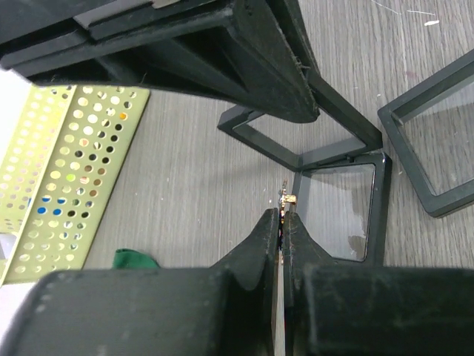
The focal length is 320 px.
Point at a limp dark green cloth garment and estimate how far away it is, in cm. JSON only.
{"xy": [129, 259], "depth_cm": 32.6}
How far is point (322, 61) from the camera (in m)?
0.251
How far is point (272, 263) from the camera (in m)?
0.085
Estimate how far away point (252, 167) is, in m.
0.272
